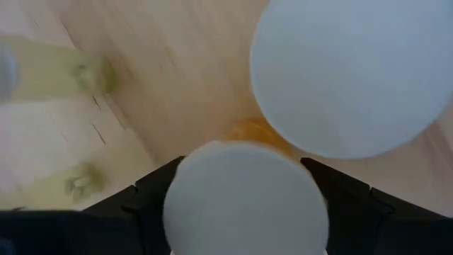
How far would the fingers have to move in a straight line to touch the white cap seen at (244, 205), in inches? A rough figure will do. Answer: Right now, the white cap seen at (244, 205) is 2 inches from the gripper tips.
